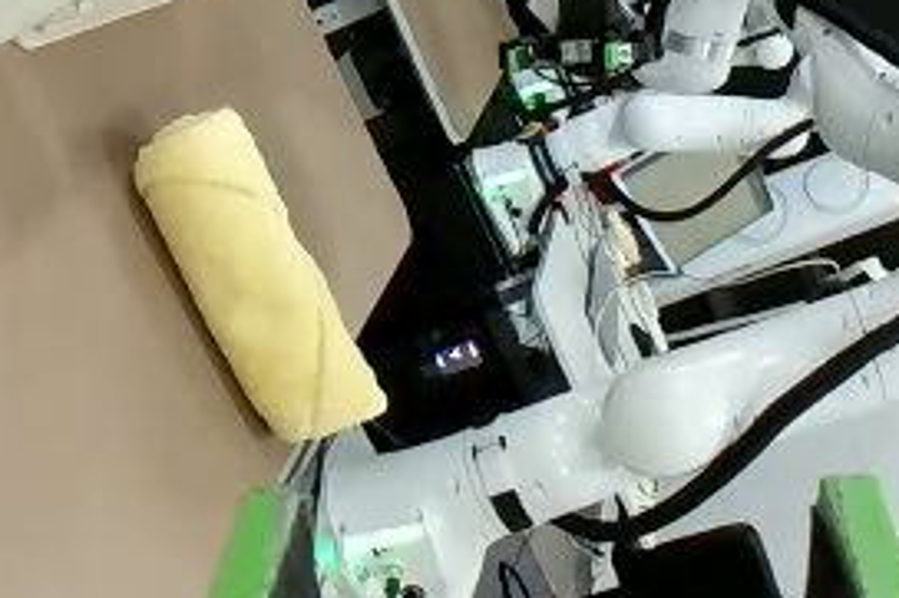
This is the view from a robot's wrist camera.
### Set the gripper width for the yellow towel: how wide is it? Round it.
I'd put it at 7 centimeters.

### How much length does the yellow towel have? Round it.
Best guess, 21 centimeters.

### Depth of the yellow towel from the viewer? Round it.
Maybe 69 centimeters.

